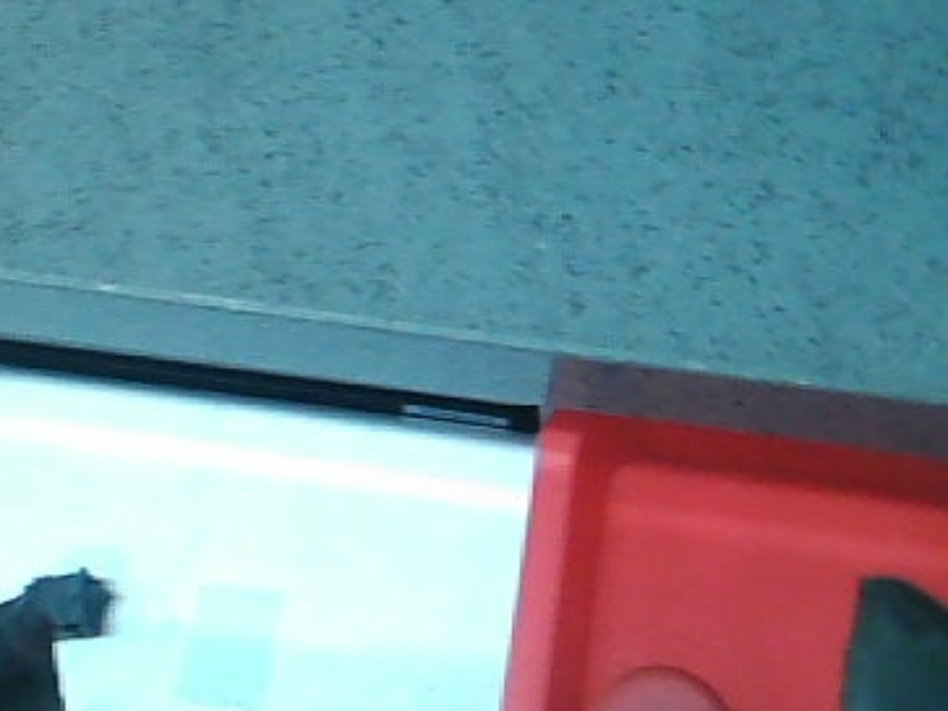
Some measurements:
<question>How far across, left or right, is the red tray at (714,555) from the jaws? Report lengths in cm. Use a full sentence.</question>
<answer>The left-right offset of the red tray at (714,555) with respect to the end effector is 8.7 centimetres to the right.</answer>
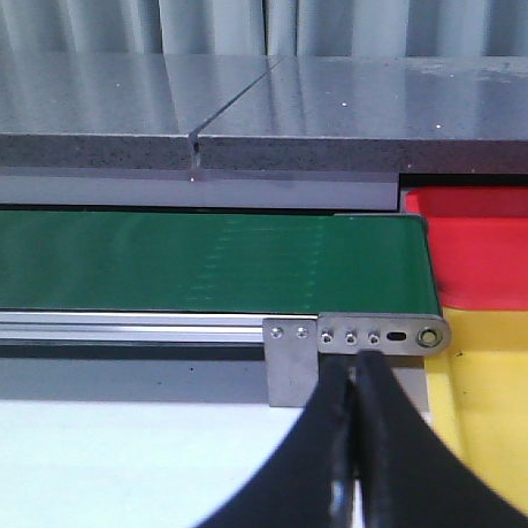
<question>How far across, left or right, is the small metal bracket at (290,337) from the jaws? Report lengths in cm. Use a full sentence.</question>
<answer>The left-right offset of the small metal bracket at (290,337) with respect to the end effector is 4.1 centimetres to the left.</answer>
